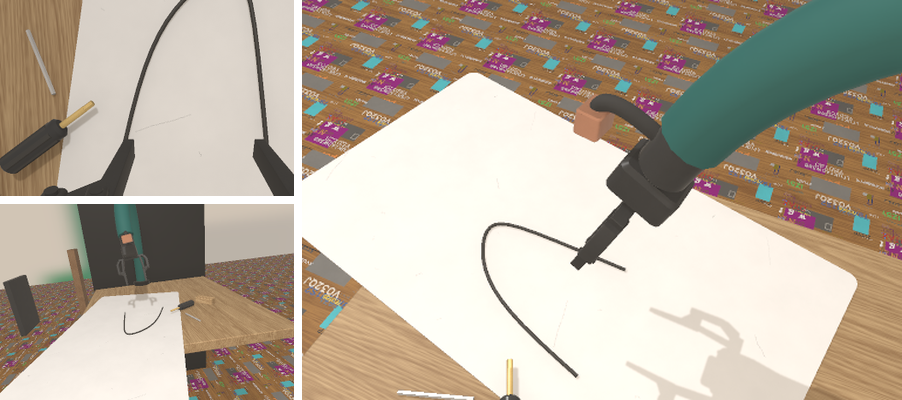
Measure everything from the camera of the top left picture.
**Question:** Along the viewing direction, how far away is the screwdriver near (39,142)? Answer in cm. Round it. Format: JSON
**Answer:** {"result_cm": 24}

**Question:** Left or right of the claw is the screwdriver near (39,142)? Format: JSON
**Answer:** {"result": "left"}

**Question:** Along the viewing direction, how far away is the driver bit near (40,61)? Answer in cm. Round it. Format: JSON
**Answer:** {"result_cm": 27}

**Question:** Is the target, the driver bit near (40,61), left or right of where the fingers are? Format: JSON
**Answer:** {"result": "left"}

**Question:** Do the fingers need to come up or go down in the wrist cam's view to aim at the driver bit near (40,61)? Format: JSON
**Answer:** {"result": "up"}

